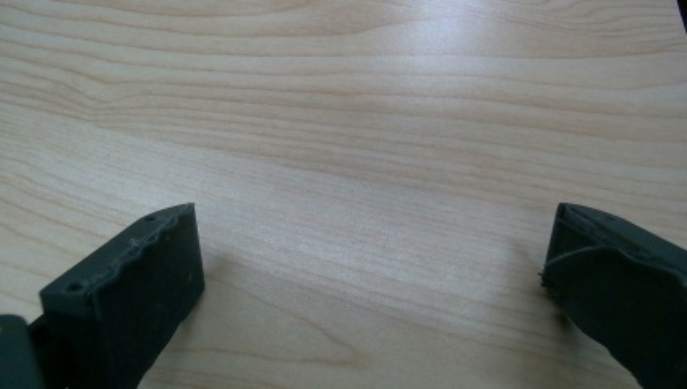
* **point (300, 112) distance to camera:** 0.122 m
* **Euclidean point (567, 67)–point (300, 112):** 0.101 m
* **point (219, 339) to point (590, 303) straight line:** 0.085 m
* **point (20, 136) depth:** 0.117 m
